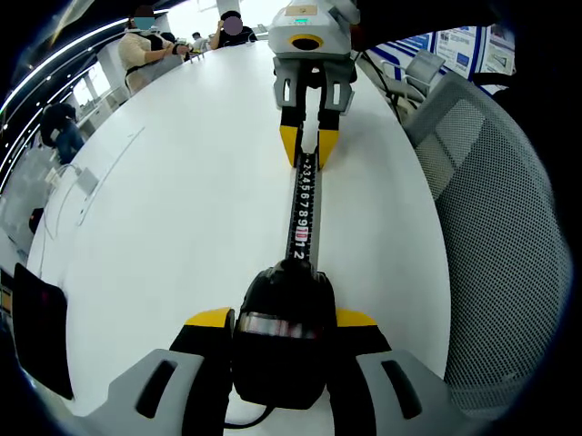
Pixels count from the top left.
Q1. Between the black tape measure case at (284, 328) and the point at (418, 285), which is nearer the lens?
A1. the black tape measure case at (284, 328)

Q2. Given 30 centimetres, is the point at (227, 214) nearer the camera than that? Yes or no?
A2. yes

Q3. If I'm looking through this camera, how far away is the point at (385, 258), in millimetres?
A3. 168 millimetres

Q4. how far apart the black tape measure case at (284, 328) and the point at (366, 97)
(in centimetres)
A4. 44.7 centimetres

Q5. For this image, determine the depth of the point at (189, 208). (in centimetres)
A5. 21.0 centimetres

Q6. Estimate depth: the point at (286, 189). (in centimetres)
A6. 21.4 centimetres

